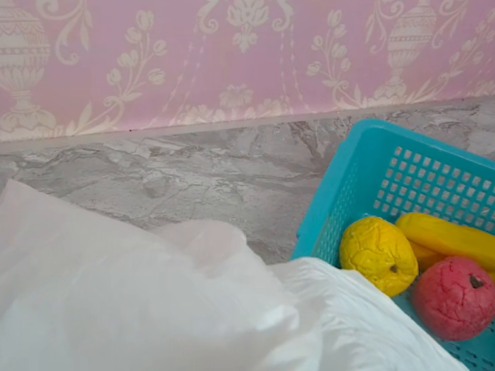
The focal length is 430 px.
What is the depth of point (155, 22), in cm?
54.5
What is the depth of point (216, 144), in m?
0.60
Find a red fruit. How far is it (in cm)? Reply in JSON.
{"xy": [454, 298], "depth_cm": 40.9}
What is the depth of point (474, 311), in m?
0.40
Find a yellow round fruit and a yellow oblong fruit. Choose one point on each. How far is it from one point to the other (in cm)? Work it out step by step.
Yellow round fruit: at (377, 252), depth ≈ 42.7 cm
Yellow oblong fruit: at (450, 238), depth ≈ 46.8 cm
Difference in the image plane ≈ 9.1 cm
Depth difference = 46.8 - 42.7 = 4.1 cm
Straight-line distance = √(difference in the image plane² + depth difference²) = √(9.1² + 4.1²) = 10.0 cm
